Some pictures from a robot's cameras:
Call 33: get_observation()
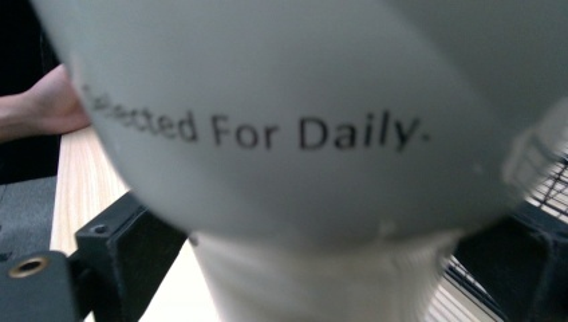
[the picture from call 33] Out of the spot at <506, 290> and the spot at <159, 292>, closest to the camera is the spot at <506, 290>.
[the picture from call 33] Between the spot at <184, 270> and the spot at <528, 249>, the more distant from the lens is the spot at <184, 270>.
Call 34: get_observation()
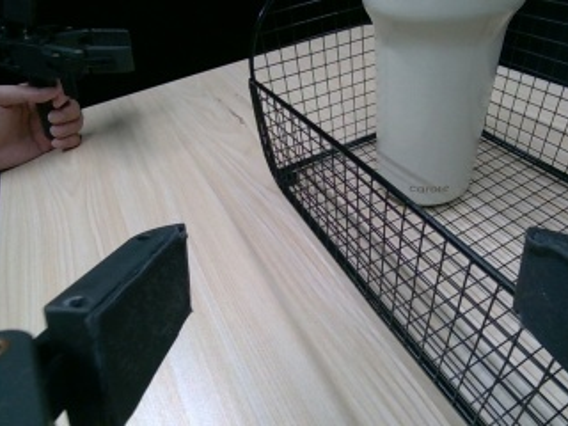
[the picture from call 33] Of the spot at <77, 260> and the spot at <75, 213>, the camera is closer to the spot at <77, 260>.
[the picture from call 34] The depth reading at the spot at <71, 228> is 36.0 centimetres.
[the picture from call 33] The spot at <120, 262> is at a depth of 6.1 centimetres.
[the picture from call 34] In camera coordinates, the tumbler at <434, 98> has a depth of 23.8 centimetres.
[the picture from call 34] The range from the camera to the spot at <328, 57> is 58.7 centimetres.
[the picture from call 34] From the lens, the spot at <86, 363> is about 6.3 centimetres away.
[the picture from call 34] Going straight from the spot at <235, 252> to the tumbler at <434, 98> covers 18.1 centimetres.
